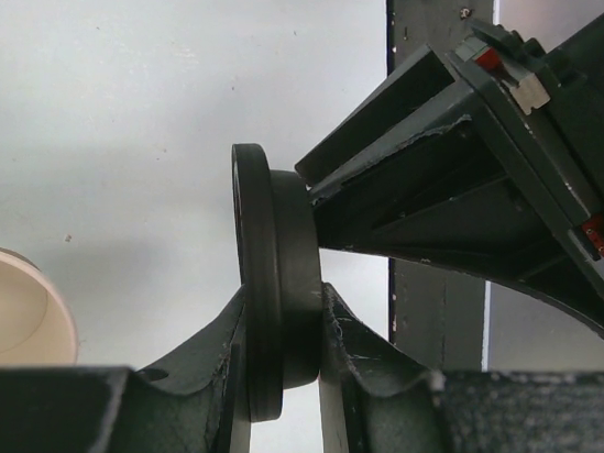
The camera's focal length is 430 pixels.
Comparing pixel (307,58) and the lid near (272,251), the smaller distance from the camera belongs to the lid near (272,251).
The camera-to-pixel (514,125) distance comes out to 117 millimeters.
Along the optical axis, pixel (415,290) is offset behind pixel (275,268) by 293 millimeters.
